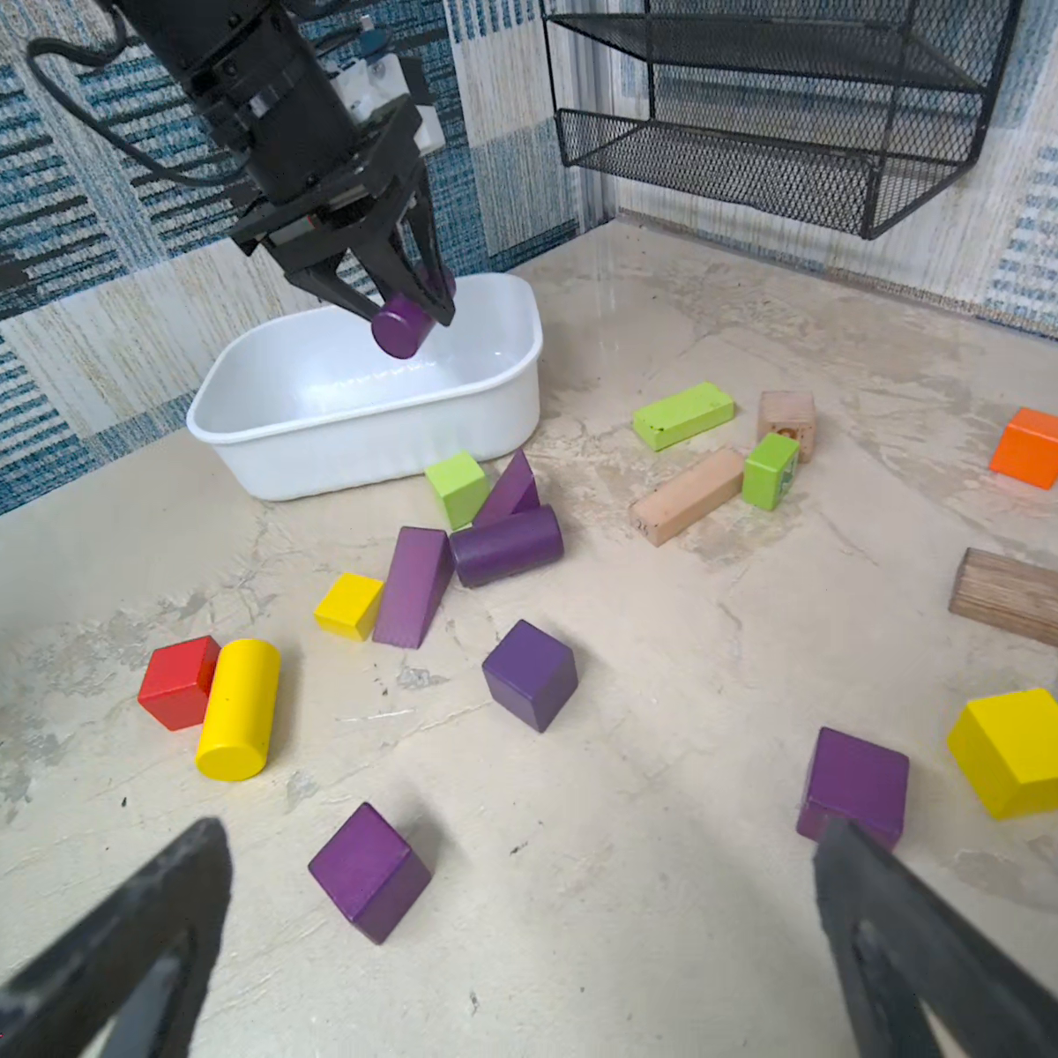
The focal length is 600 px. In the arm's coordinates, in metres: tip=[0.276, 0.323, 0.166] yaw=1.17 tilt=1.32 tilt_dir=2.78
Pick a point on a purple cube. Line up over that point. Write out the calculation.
Purple cube: at (367, 868)
Spot straight below the gripper: below the image
Offset right in the image ~ -0.078 m
Offset up in the image ~ 0.048 m
Image right, in the arm's axes = (cos(yaw), sin(yaw)) = (cos(1.17), sin(1.17)) = (0.390, 0.921)
Image up, in the arm's axes = (-sin(yaw), cos(yaw)) = (-0.921, 0.390)
Move = offset right * image right + offset up * image up = -0.078 * (0.390, 0.921) + 0.048 * (-0.921, 0.390) = (-0.075, -0.053) m
New position = tip + move = (0.276, 0.323) + (-0.075, -0.053) = (0.201, 0.270) m
Length of the move = sqrt((-0.075)**2 + (-0.053)**2) = 0.092 m
Lined up before the move (within 0.02 m)? 0.092 >= 0.02, so no
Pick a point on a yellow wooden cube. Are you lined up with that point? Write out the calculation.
Yellow wooden cube: at (1031, 762)
Spot straight below the gripper: below the image
Offset right in the image ~ 0.158 m
Offset up in the image ~ 0.067 m
Image right, in the arm's axes = (cos(yaw), sin(yaw)) = (cos(1.17), sin(1.17)) = (0.390, 0.921)
Image up, in the arm's axes = (-sin(yaw), cos(yaw)) = (-0.921, 0.390)
Move = offset right * image right + offset up * image up = 0.158 * (0.390, 0.921) + 0.067 * (-0.921, 0.390) = (0.000, 0.172) m
New position = tip + move = (0.276, 0.323) + (0.000, 0.172) = (0.276, 0.495) m
Length of the move = sqrt(0.000**2 + 0.172**2) = 0.172 m
Lined up (within 0.02 m)? 0.172 >= 0.02, so no
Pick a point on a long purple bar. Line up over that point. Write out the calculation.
Long purple bar: at (513, 545)
Spot straight below the gripper: below the image
Offset right in the image ~ -0.027 m
Offset up in the image ~ 0.202 m
Image right, in the arm's axes = (cos(yaw), sin(yaw)) = (cos(1.17), sin(1.17)) = (0.390, 0.921)
Image up, in the arm's axes = (-sin(yaw), cos(yaw)) = (-0.921, 0.390)
Move = offset right * image right + offset up * image up = -0.027 * (0.390, 0.921) + 0.202 * (-0.921, 0.390) = (-0.197, 0.054) m
New position = tip + move = (0.276, 0.323) + (-0.197, 0.054) = (0.079, 0.377) m
Length of the move = sqrt((-0.197)**2 + 0.054**2) = 0.204 m
Lined up before the move (within 0.02 m)? 0.204 >= 0.02, so no
